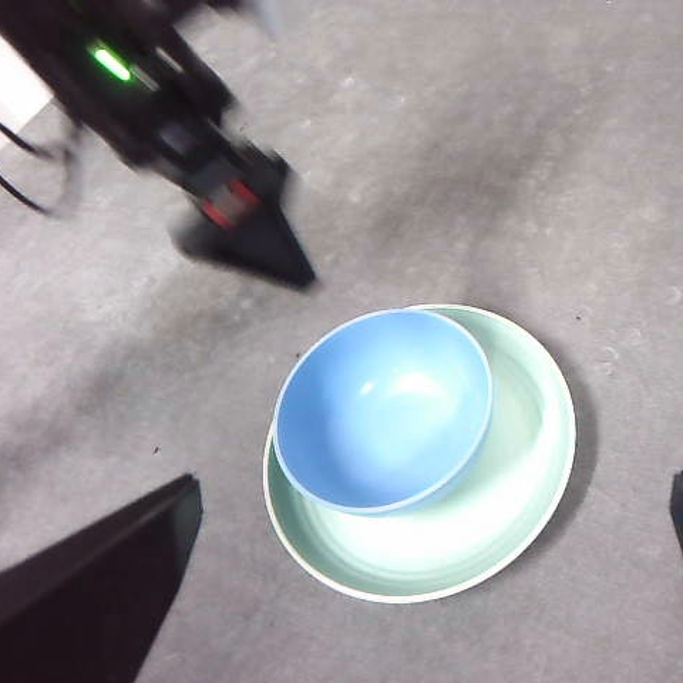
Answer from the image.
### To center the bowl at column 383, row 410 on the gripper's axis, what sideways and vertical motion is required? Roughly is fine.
Left 0.04 m / down 0.13 m.

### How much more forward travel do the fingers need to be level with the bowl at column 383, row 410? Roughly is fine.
0.29 m.

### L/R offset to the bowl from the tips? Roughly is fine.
Left 0.04 m.

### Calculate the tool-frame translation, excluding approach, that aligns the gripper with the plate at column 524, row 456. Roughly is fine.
Right 0.06 m / down 0.14 m.

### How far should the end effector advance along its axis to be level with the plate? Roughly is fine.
0.24 m.

